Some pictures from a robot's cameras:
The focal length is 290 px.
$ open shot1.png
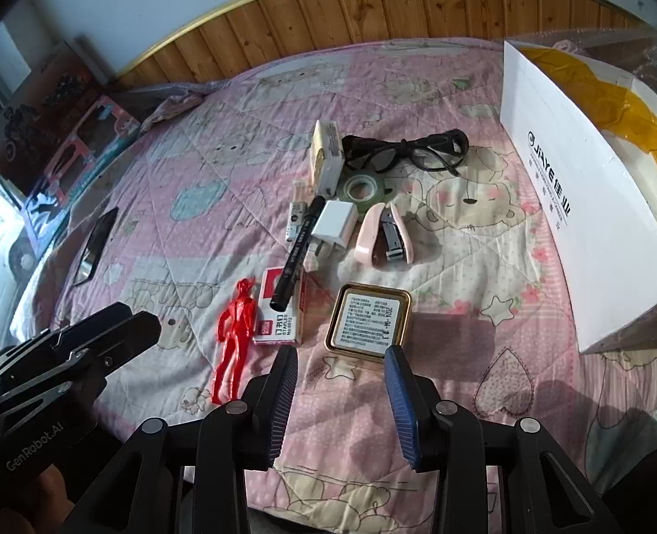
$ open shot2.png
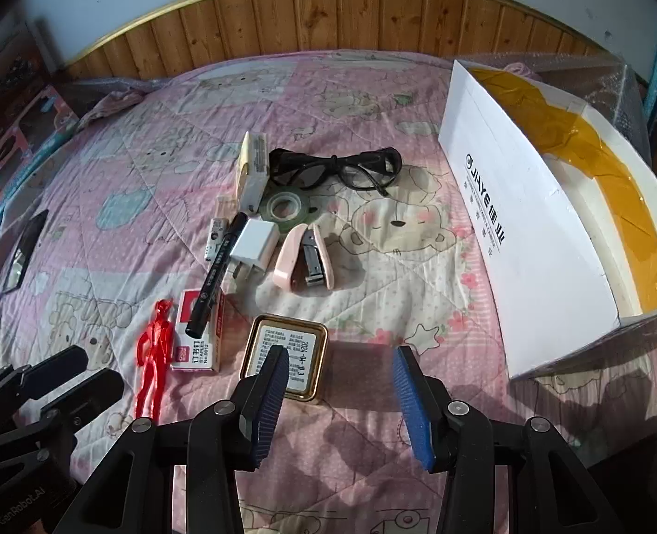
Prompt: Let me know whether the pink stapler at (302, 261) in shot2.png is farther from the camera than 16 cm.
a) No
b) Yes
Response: b

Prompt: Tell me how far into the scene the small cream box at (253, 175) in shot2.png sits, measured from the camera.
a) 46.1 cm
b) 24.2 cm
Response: b

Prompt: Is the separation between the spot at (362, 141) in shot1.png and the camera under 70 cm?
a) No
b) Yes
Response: b

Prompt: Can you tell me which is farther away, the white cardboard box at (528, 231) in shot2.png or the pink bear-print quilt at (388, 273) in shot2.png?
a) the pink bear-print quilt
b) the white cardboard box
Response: a

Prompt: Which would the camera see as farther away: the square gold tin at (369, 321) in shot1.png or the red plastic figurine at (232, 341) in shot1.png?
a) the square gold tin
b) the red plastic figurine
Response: b

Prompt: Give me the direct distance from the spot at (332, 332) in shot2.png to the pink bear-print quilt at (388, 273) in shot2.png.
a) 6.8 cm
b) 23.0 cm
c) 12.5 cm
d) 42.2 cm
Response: a

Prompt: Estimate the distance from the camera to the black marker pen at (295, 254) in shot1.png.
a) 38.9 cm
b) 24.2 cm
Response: b

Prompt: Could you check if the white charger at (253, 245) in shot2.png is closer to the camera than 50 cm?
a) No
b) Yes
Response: b

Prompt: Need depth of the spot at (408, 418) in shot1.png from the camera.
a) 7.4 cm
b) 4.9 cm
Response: a

